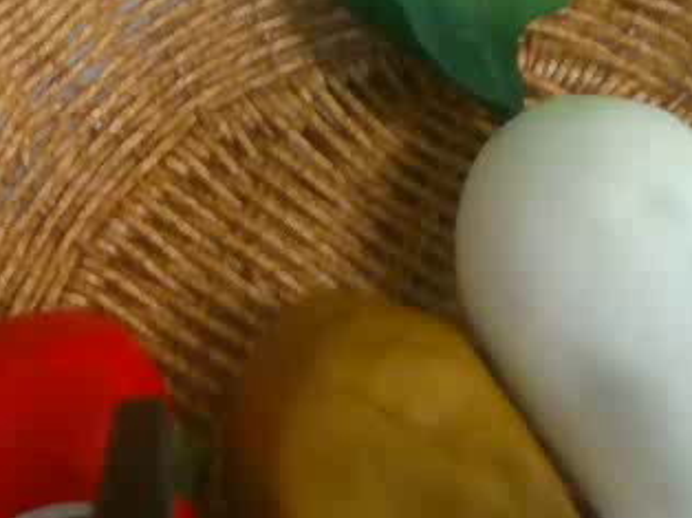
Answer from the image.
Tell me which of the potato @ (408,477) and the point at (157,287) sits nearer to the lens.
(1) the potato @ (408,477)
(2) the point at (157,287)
1

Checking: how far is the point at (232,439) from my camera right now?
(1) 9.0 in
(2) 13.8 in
1

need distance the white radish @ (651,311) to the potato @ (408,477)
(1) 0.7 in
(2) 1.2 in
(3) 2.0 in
3

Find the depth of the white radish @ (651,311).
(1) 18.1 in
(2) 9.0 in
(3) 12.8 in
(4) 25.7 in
2

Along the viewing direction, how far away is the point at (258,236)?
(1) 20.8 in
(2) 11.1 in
2

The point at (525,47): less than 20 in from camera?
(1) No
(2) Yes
2

